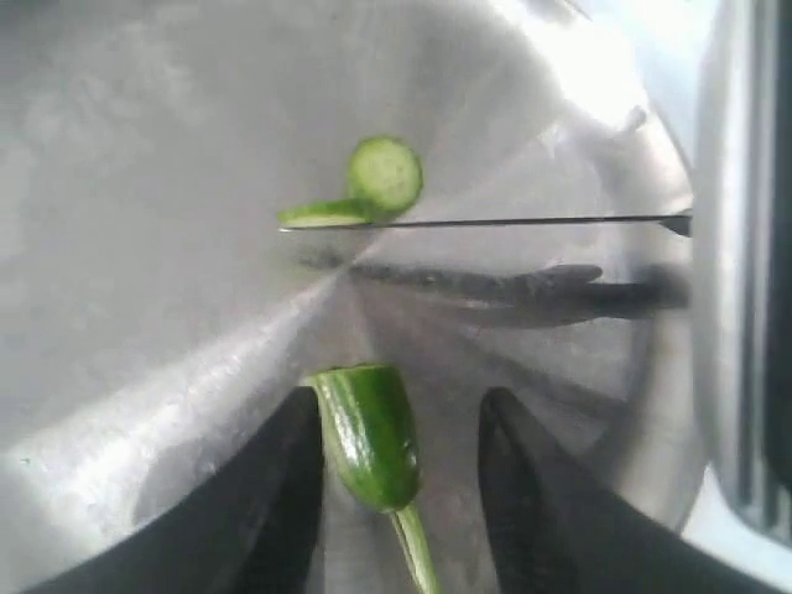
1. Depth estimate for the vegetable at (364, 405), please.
15.8 cm
